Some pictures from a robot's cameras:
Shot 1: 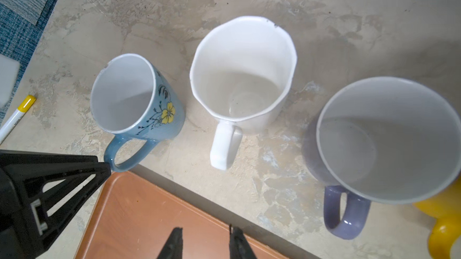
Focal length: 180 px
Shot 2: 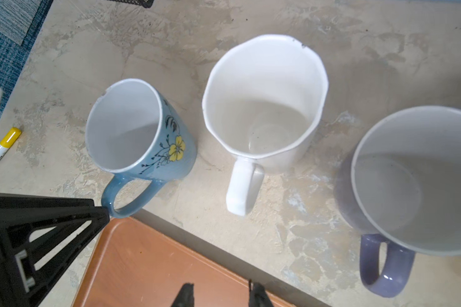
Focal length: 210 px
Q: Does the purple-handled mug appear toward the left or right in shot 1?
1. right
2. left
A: 1. right
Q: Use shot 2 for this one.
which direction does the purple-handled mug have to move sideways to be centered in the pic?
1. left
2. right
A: 1. left
